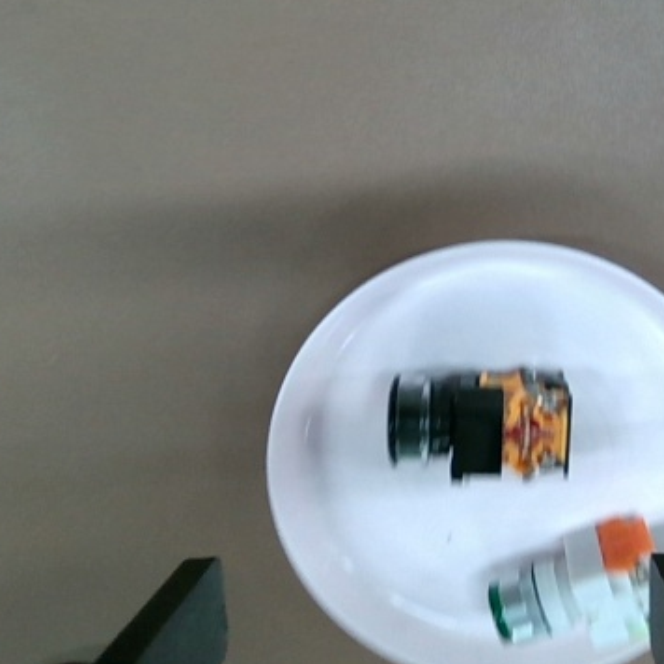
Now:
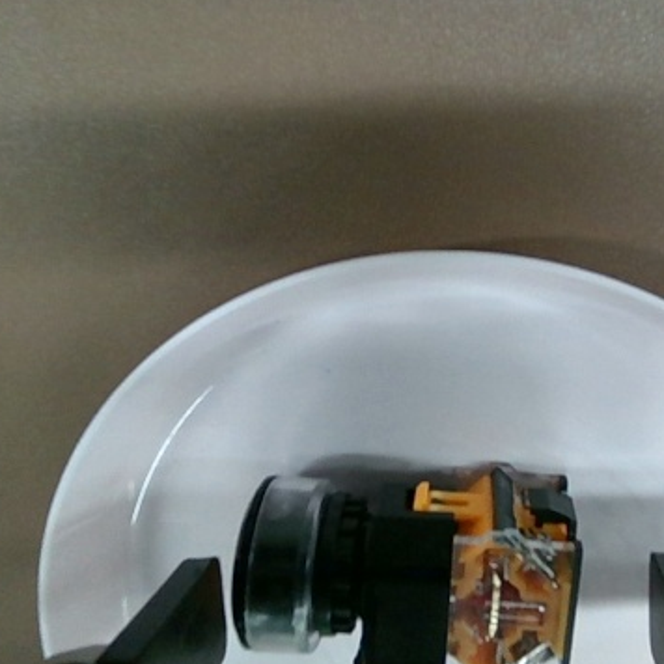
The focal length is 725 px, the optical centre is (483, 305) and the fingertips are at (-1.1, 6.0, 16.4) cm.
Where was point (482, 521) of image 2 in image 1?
[517, 388]
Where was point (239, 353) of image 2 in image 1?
[373, 310]
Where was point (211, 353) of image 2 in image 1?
[362, 308]
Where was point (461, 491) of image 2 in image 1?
[505, 376]
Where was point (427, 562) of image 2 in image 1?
[489, 407]
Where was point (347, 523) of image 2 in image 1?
[445, 395]
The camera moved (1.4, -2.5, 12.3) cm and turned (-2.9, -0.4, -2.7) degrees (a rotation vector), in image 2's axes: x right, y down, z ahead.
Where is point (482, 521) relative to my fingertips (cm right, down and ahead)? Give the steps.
In image 1: (517, 388)
Lens distortion: small
With the camera's turn undone = (517, 388) rotated by (2.9, 0.4, 2.7) degrees = (519, 353)
Parallax in y = 353 − 521 = -168 px
Pixels from centre = 353 − 305 = 48 px
Depth = (focal length × move down − pixels from centre × move ahead) ÷ parallax = (725 × (-2.5) − 48 × 12.3) ÷ (-168) = (-1812.5 − 590.4) ÷ (-168) = -2402.9 ÷ (-168) = 14.3 cm
Right of the camera = (x − centre x) × depth ÷ focal length = (482 − 483) × 14.3 ÷ 725 = 0.0 cm
Down from the camera = (y − centre y) × depth ÷ focal length = (521 − 305) × 14.3 ÷ 725 = 4.3 cm
From the fingertips = (right, down, depth) − fingertips = (0.0, 4.3, 14.3) − (-1.1, 6.0, 16.4) = (1.1, -1.7, -2.1) cm
Between the fingers? no
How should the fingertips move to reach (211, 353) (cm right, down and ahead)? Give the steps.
In image 1: (362, 308)
Lens distortion: small
With the camera's turn undone = (362, 308) rotated by (2.9, 0.4, 2.7) degrees = (368, 266)
Parallax in x = 368 − 211 = 157 px
Pixels from centre = 368 − 483 = -115 px
Depth = (focal length × move right − pixels from centre × move ahead) ÷ parallax = (725 × 1.4 − (-115) × 12.3) ÷ 157 = (1015 − (-1414.5)) ÷ 157 = 2429.5 ÷ 157 = 15.5 cm
Right of the camera = (x − centre x) × depth ÷ focal length = (211 − 483) × 15.5 ÷ 725 = -5.8 cm
Down from the camera = (y − centre y) × depth ÷ focal length = (353 − 305) × 15.5 ÷ 725 = 1.0 cm
From the fingertips = (right, down, depth) − fingertips = (-5.8, 1.0, 15.5) − (-1.1, 6.0, 16.4) = (-4.7, -5.0, -0.9) cm
Between the fingers? no
